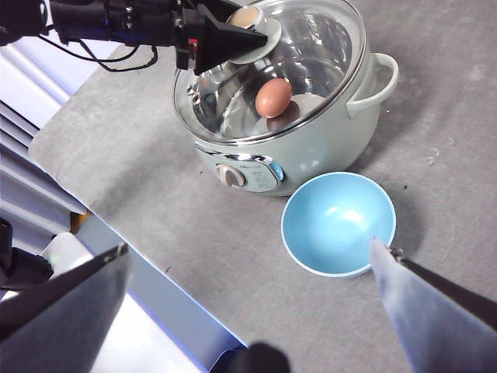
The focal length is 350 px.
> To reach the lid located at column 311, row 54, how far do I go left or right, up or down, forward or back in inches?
right 3.0 / up 2.6 / forward 15.1
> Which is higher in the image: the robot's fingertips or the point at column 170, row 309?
the robot's fingertips
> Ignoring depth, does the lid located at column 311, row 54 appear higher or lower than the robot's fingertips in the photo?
higher
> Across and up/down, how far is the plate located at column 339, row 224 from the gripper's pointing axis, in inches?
right 4.0 / down 4.7
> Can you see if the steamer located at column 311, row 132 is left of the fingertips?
no
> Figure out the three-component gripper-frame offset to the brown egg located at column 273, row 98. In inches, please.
right 1.0 / up 0.5 / forward 13.7
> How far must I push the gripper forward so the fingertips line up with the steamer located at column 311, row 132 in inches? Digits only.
9.4
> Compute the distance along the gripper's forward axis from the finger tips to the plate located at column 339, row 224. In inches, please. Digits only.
9.9
